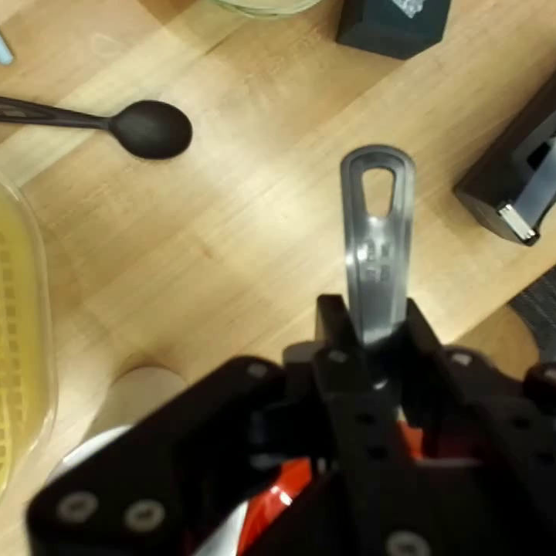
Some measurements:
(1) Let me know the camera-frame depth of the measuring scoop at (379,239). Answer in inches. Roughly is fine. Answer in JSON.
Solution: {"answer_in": 6}
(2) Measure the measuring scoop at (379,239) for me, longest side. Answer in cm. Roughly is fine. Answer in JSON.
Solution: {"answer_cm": 5}
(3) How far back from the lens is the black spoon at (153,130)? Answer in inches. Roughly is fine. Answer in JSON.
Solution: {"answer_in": 13}
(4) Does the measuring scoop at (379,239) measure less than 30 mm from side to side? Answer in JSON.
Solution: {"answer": true}
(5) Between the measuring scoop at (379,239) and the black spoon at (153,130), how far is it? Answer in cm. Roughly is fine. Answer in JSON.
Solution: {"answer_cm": 22}
